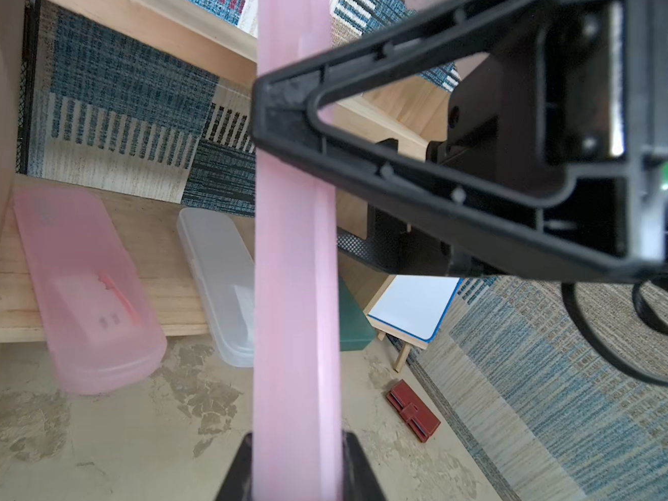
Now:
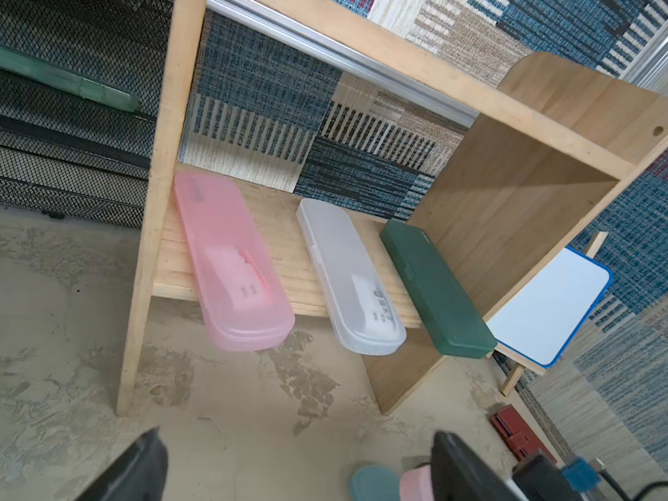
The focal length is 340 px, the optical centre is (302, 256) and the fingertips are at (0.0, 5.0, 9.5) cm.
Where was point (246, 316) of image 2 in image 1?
[105, 351]
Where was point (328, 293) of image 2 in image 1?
[208, 310]
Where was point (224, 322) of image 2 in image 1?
[75, 363]
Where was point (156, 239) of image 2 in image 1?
out of view
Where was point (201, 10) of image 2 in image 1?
out of view
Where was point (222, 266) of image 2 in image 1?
[75, 297]
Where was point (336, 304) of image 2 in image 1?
[216, 321]
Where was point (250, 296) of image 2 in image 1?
[111, 327]
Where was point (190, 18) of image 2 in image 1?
out of view
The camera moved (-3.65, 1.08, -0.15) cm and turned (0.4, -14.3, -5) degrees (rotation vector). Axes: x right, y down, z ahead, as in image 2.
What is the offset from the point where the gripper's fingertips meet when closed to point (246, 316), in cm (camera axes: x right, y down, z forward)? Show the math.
Match in image 1: (105, 351)
Lens distortion: small
Corrected for the turn = (105, 351) rotated by (-0.4, 14.3, 5) degrees = (199, 331)
Disparity in x = 199 − 246 = -47 px
Pixels from centre = 199 − 302 = -103 px
Depth = (focal length × move right − pixels from centre × move ahead) ÷ disparity = (340 × (-3.65) − (-103) × (-0.15)) ÷ (-47) = (-1241 − 15.45) ÷ (-47) = -1256.45 ÷ (-47) = 26.7 cm
Right of the camera ≈ -4.4 cm
Down from the camera ≈ 4.4 cm
From the fingertips = (right, down, depth) − fingertips = (-4.4, 4.4, 26.7) − (0.0, 5.0, 9.5) = (-4.4, -0.6, 17.2) cm
Between the fingers? no
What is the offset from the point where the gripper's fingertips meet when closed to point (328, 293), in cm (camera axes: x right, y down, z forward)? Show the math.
Match in image 1: (208, 310)
Lens distortion: small
Corrected for the turn = (208, 310) rotated by (-0.4, 14.3, 5) degrees = (291, 306)
Disparity in x = 291 − 328 = -37 px
Pixels from centre = 291 − 302 = -11 px
Depth = (focal length × move right − pixels from centre × move ahead) ÷ disparity = (340 × (-3.65) − (-11) × (-0.15)) ÷ (-37) = (-1241 − 1.65) ÷ (-37) = -1242.65 ÷ (-37) = 33.6 cm
Right of the camera ≈ 2.5 cm
Down from the camera ≈ 3.4 cm
From the fingertips = (right, down, depth) − fingertips = (2.5, 3.4, 33.6) − (0.0, 5.0, 9.5) = (2.5, -1.6, 24.1) cm
Between the fingers? no
